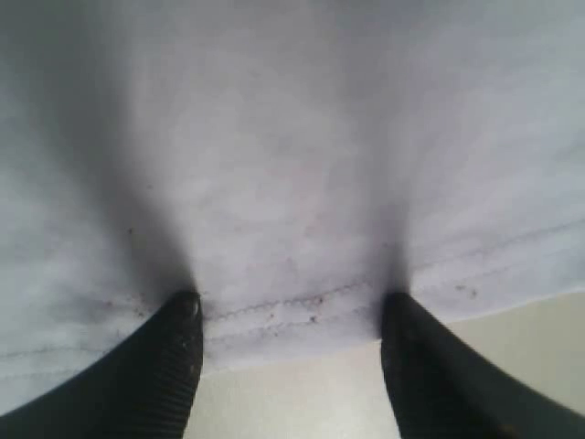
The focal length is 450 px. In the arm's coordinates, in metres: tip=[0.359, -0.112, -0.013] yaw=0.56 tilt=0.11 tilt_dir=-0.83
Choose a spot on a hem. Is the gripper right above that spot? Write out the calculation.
Hem: at (274, 319)
Going straight down, the gripper lands at: (289, 321)
Gap right in the image ≈ -0.004 m
Gap up in the image ≈ 0.000 m
Image right, in the arm's axes = (cos(yaw), sin(yaw)) = (cos(0.56), sin(0.56)) = (0.847, 0.531)
Image up, in the arm's axes = (-sin(yaw), cos(yaw)) = (-0.531, 0.847)
Move = gap right * image right + gap up * image up = -0.004 * (0.847, 0.531) + 0.000 * (-0.531, 0.847) = (-0.003, -0.002) m
Goal = tip + move = (0.359, -0.112) + (-0.003, -0.002) = (0.356, -0.114) m
Length of the move = sqrt((-0.003)^2 + (-0.002)^2) = 0.004 m
Lined up (within 0.02 m)? 0.004 < 0.02, so yes
